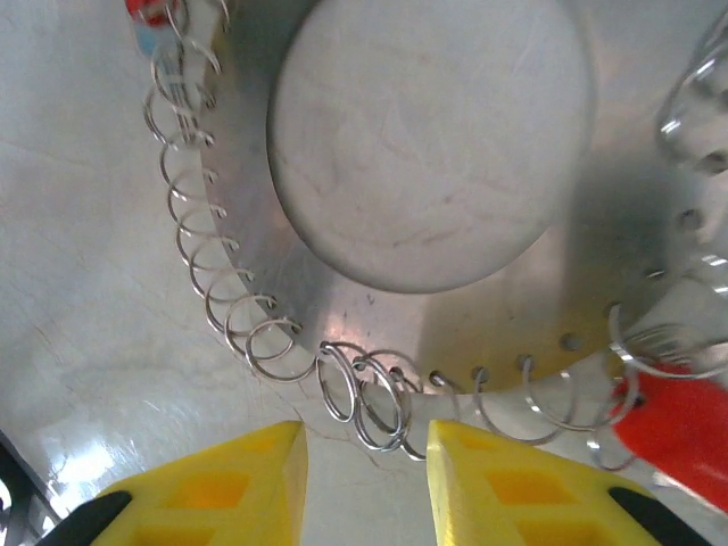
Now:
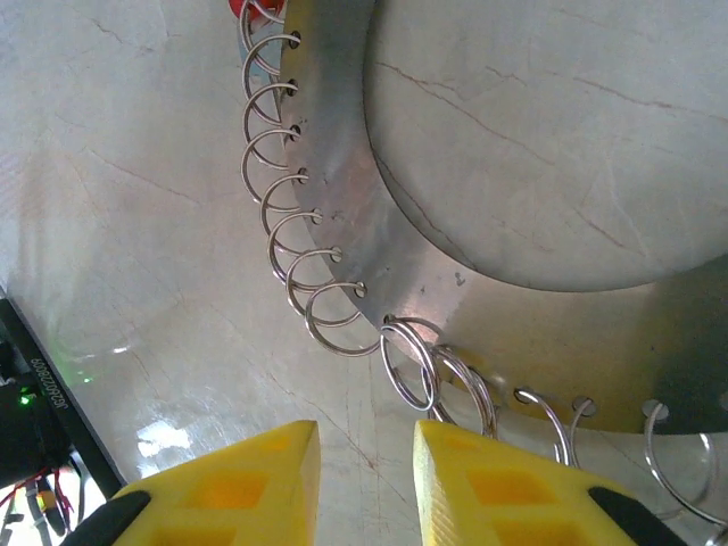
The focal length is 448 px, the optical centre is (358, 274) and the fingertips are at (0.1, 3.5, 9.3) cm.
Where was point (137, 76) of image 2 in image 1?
[30, 58]
